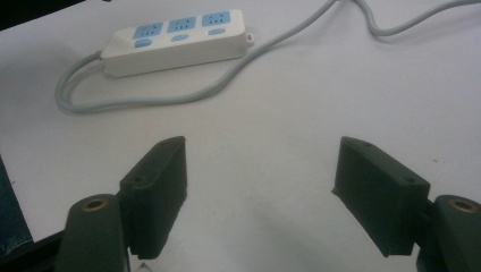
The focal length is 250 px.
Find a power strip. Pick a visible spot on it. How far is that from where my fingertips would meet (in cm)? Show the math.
Where the fingertips would meet: at (259, 150), depth ≈ 11.2 cm
Power strip: at (205, 37), depth ≈ 26.2 cm
Ahead = object depth − fingertip depth = 26.2 − 11.2 = 15.0 cm
Right of the fingertips ≈ -4.5 cm
Down from the fingertips ≈ -11.1 cm
Total distance = √(ahead² + right² + down²) = √(15.0² + (-4.5)² + (-11.1)²) = 19.2 cm
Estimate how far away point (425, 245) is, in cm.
6.5
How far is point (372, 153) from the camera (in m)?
0.083
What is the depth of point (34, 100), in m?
0.274
